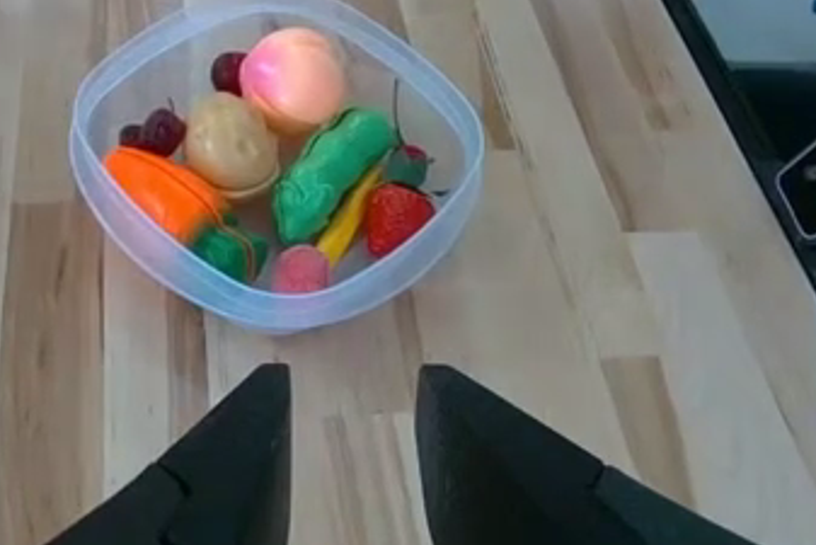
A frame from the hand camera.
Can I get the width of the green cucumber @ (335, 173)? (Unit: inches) Roughly 1.1 inches.
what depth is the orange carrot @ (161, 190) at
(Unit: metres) About 0.342 metres from the camera.
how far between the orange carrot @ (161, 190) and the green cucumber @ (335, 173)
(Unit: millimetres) That's roughly 79 millimetres.
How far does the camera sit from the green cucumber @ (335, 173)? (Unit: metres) The camera is 0.360 metres from the green cucumber @ (335, 173).
